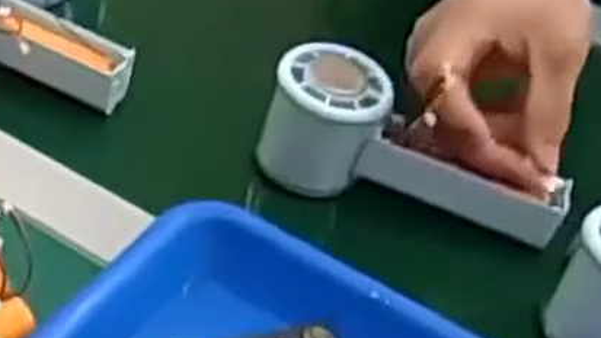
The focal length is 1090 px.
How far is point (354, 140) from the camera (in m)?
0.524
